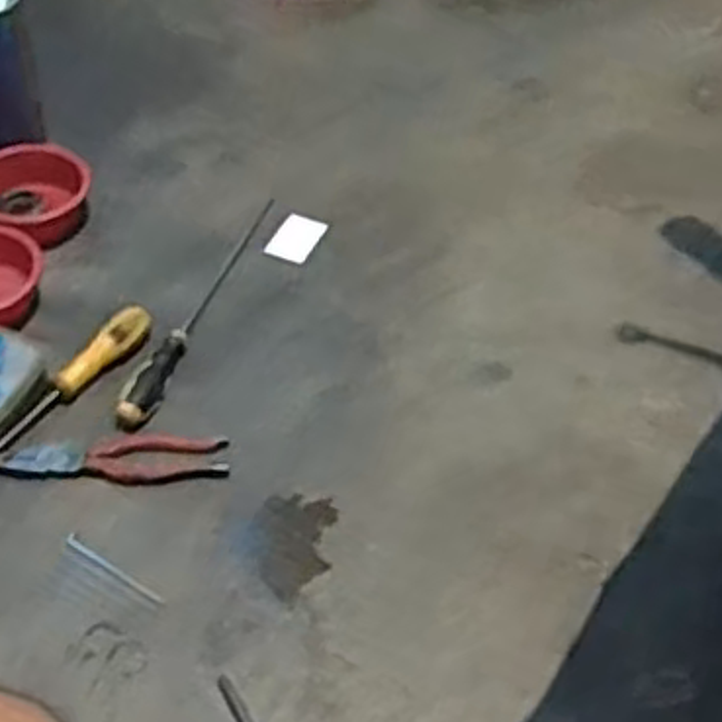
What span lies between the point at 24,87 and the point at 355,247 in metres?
0.42

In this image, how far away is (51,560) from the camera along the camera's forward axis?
3.051 ft

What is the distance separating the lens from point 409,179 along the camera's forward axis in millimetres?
1314

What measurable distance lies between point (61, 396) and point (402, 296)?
0.37 metres

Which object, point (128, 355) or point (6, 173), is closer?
point (128, 355)

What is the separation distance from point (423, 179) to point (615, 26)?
439mm

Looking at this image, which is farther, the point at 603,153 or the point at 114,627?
the point at 603,153

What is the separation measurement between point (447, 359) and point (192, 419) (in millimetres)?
266

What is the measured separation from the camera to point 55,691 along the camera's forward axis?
837 mm

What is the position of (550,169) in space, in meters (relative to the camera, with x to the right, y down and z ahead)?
(0.229, -0.231, 1.341)

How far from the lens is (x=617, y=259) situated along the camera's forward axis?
1.24 metres

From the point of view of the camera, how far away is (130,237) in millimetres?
1210

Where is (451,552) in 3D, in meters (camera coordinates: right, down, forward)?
(0.078, 0.167, 0.954)

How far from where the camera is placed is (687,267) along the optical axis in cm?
123.4

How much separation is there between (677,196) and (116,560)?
2.601 feet

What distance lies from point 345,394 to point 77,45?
61.9 centimetres

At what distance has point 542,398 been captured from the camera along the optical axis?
1091 millimetres

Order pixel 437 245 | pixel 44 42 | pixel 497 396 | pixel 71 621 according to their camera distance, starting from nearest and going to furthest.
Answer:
1. pixel 71 621
2. pixel 497 396
3. pixel 437 245
4. pixel 44 42

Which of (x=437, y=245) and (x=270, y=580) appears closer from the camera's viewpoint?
(x=270, y=580)

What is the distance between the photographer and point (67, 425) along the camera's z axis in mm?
1019

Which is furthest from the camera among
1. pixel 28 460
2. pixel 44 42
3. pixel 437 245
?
pixel 44 42

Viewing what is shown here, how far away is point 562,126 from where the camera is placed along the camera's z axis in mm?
1398

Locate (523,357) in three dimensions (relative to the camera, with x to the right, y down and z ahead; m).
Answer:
(0.165, -0.004, 1.123)
